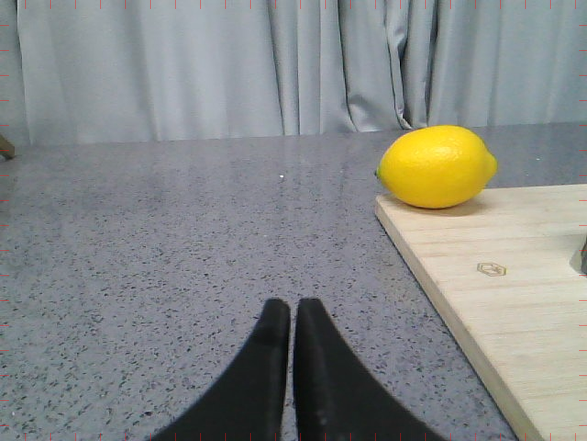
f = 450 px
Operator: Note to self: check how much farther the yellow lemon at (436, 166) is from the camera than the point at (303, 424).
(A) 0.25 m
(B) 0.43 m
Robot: A
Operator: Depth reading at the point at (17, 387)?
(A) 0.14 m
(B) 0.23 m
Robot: B
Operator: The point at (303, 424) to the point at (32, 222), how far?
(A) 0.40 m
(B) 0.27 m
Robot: A
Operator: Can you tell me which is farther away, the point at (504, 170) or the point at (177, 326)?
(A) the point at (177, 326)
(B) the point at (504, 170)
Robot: B
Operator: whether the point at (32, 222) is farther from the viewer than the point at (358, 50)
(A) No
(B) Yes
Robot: A
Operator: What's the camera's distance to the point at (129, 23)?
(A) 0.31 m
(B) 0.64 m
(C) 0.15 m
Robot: B
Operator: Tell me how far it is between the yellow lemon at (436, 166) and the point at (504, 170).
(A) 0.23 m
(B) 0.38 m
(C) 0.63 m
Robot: A
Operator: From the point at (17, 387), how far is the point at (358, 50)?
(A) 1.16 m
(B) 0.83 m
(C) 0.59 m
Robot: C
